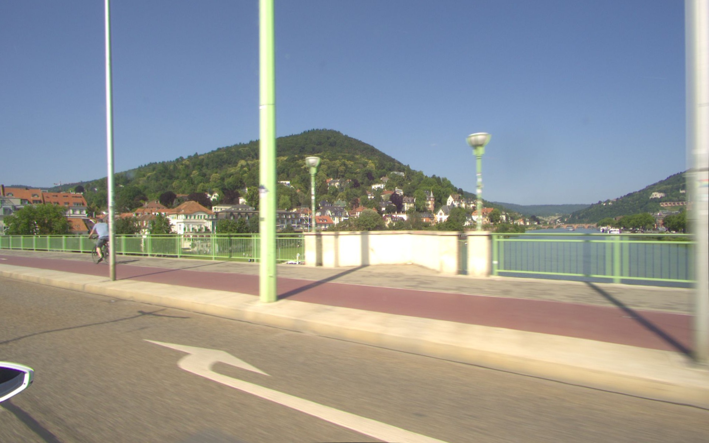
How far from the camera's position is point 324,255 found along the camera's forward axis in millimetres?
11600

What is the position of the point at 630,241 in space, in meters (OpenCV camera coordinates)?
(5.81, 0.26, 7.65)

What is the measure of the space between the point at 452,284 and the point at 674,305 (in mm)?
3723

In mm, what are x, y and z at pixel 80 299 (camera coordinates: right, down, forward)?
(-6194, 1555, 8171)

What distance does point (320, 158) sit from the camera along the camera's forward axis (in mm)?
12129

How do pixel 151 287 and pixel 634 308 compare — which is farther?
pixel 151 287

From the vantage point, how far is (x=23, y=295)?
8710 mm

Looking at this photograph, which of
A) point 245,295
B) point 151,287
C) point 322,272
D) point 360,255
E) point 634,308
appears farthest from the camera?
point 360,255

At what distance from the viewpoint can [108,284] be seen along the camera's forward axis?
9033mm

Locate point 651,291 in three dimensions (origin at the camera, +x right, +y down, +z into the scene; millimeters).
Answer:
(5800, 1179, 7091)

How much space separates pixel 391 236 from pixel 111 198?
8.25 meters

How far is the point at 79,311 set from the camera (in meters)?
7.00

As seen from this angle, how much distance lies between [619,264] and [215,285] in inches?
354

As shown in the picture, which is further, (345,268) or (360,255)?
(360,255)

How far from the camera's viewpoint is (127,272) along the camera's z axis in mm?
11278

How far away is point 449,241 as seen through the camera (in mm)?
9473

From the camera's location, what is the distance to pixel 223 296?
7157 mm

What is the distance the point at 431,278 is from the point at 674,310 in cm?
463

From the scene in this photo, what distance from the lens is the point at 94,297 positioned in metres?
8.53

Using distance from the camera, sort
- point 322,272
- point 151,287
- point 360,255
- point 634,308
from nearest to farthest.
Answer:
point 634,308, point 151,287, point 322,272, point 360,255

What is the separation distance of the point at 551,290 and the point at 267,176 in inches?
236

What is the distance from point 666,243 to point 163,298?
10.3 meters

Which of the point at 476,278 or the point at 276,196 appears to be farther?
the point at 476,278
